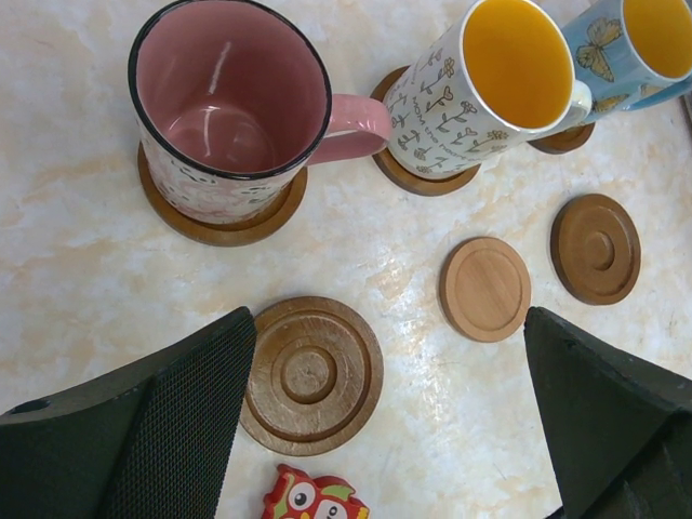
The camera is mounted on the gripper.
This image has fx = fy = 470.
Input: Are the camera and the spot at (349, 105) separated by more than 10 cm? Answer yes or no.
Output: yes
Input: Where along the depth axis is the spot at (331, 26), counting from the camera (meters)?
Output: 0.372 m
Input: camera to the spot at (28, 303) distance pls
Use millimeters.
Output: 290 mm
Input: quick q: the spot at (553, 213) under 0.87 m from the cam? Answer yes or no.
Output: yes
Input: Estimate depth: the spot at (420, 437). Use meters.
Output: 0.360 m
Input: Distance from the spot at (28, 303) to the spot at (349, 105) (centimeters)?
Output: 22.0 cm
